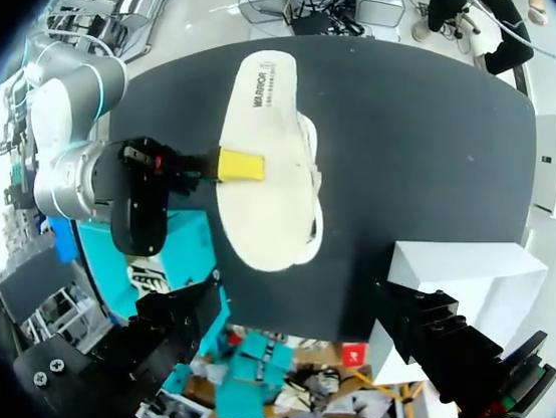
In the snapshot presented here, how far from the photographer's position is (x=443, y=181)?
301mm

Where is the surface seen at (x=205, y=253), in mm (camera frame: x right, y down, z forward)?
(-155, 94, 424)

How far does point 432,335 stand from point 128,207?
210 millimetres

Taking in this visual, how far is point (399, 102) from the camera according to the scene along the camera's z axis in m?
0.289

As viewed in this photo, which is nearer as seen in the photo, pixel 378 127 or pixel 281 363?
pixel 378 127

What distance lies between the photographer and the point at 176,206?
45.7cm

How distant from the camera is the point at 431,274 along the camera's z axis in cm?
23.5

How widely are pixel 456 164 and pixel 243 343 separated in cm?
150.0

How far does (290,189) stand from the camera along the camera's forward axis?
6.85 inches

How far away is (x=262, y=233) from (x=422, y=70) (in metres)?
0.394

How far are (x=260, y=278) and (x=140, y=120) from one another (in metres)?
0.501

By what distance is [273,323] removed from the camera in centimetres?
48.2

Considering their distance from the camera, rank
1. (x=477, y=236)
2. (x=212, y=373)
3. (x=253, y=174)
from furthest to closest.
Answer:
(x=212, y=373) > (x=477, y=236) > (x=253, y=174)

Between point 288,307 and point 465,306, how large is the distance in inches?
14.74

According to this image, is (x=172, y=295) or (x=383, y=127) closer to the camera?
(x=172, y=295)

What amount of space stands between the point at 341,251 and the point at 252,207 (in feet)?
0.880

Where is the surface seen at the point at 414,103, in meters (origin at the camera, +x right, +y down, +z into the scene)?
(0.236, -0.187, 0.281)

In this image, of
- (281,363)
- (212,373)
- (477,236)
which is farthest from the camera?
(212,373)

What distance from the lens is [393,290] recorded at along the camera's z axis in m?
0.081

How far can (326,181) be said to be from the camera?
360mm

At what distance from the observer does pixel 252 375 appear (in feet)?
3.408

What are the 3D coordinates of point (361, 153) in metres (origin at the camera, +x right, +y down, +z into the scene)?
(0.141, -0.095, 0.331)
